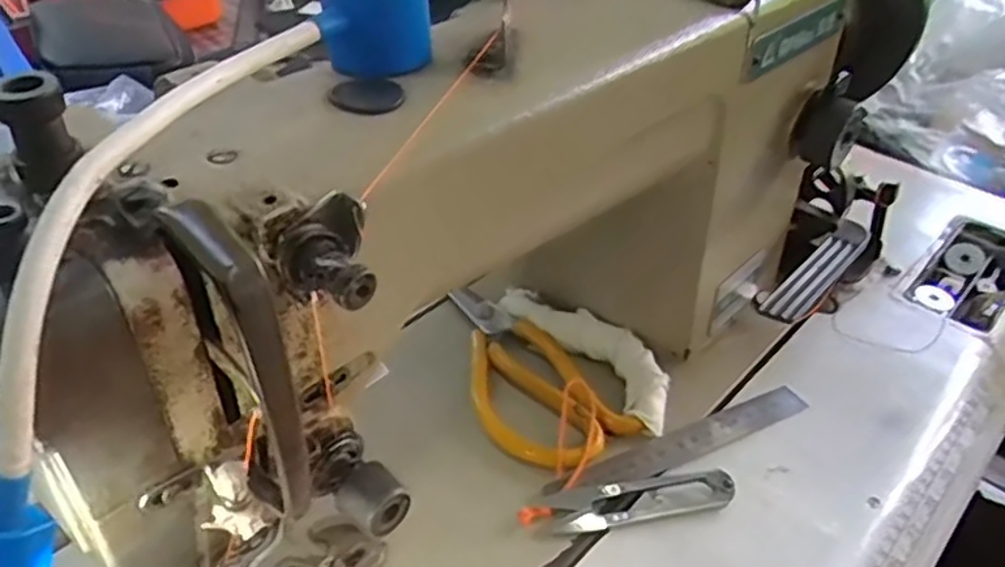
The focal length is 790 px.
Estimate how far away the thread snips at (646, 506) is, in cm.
39.4
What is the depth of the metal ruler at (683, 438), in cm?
42.6
